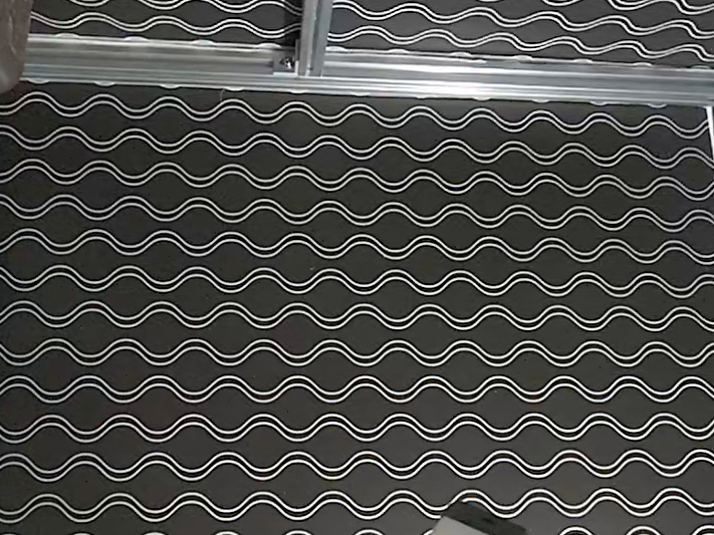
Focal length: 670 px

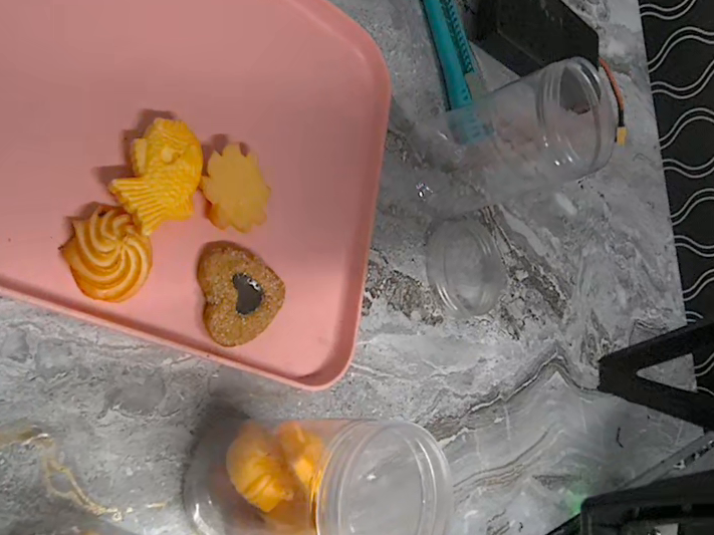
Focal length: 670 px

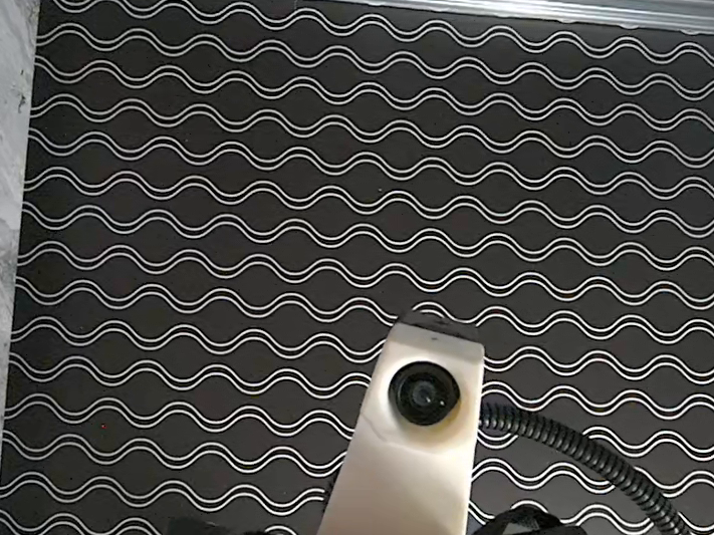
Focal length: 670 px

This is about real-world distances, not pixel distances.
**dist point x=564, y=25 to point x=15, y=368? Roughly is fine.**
76 centimetres.

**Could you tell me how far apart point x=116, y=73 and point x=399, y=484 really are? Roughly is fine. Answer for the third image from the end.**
57 centimetres.

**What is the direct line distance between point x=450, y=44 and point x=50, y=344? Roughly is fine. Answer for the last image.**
58 centimetres.

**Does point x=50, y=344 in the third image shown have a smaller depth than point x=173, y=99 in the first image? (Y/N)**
Y.

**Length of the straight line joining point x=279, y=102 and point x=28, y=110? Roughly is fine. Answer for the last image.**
28 centimetres.

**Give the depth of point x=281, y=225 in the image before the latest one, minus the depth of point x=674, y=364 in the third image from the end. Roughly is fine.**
-44 centimetres.

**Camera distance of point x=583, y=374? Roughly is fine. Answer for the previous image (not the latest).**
58 centimetres.

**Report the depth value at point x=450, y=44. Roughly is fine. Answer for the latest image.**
86 centimetres.

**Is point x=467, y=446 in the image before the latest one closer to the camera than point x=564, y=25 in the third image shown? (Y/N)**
Y.

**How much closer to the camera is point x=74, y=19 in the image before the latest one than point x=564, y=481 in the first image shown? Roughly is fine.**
45 centimetres.

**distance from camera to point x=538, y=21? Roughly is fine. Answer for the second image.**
56 centimetres.

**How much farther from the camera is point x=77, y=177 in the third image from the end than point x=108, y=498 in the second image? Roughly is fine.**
51 centimetres.

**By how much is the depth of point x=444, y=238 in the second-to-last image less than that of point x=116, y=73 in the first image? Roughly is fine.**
36 centimetres.

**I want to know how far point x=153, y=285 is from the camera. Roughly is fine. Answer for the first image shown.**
79 centimetres.

